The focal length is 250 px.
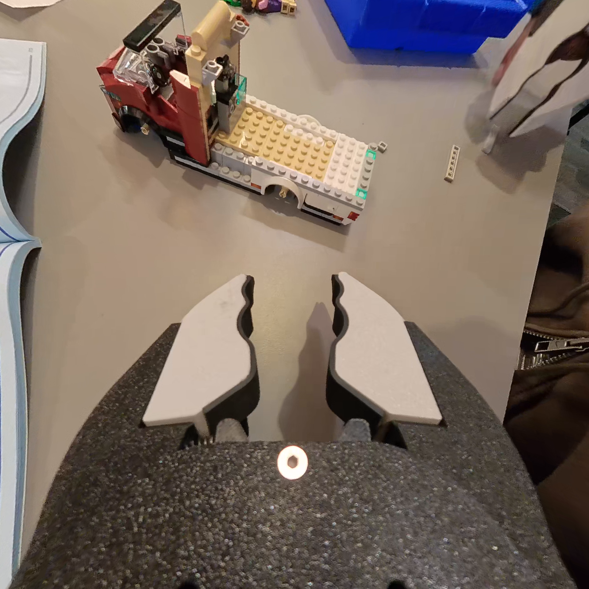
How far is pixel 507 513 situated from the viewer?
4.6 centimetres

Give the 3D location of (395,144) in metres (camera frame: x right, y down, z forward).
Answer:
(0.097, -0.143, 0.236)

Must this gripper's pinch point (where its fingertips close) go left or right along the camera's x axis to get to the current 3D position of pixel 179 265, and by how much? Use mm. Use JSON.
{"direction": "left", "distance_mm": 73}

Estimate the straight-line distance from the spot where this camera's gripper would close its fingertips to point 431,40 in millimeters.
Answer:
353

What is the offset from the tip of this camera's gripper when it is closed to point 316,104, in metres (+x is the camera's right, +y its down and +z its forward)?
(0.022, -0.168, 0.087)

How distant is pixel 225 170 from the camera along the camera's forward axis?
6.98 inches

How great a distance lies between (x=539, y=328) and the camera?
192 mm

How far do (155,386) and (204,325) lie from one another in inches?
1.05

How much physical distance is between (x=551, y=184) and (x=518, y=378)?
0.23 meters

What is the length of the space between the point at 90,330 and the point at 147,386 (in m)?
0.10

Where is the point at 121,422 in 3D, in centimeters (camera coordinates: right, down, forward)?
(-4.2, 3.1, 6.0)

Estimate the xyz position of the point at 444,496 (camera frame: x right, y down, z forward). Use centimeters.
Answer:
(2.7, 3.7, 4.5)

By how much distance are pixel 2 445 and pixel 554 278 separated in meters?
0.39

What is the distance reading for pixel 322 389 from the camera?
15.1 centimetres

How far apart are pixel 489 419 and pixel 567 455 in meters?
0.16

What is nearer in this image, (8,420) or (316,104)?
(8,420)

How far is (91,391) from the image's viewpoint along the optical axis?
0.416 feet

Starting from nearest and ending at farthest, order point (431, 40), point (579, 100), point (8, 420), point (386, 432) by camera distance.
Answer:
point (386, 432)
point (8, 420)
point (579, 100)
point (431, 40)

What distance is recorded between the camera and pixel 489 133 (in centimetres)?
27.0

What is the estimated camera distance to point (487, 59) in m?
0.33

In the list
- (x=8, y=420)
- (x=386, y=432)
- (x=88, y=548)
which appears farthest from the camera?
(x=8, y=420)

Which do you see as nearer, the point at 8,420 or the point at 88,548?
the point at 88,548

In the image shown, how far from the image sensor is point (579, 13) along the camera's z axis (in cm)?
19.2

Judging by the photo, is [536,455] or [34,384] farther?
[536,455]

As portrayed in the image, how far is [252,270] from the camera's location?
0.17m

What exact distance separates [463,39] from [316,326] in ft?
1.30

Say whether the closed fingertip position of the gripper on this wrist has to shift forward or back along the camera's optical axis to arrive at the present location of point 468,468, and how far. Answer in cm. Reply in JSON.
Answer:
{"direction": "back", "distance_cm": 9.2}
